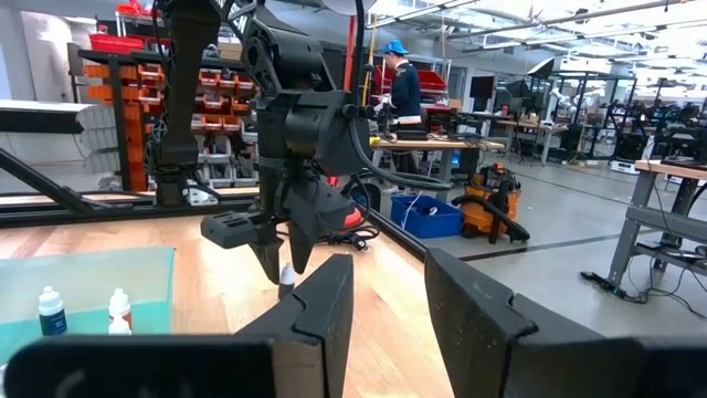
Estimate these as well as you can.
distance from fingertips to the white cap at (50, 300)?
A. 161 millimetres B. 251 millimetres C. 392 millimetres
Answer: C. 392 millimetres
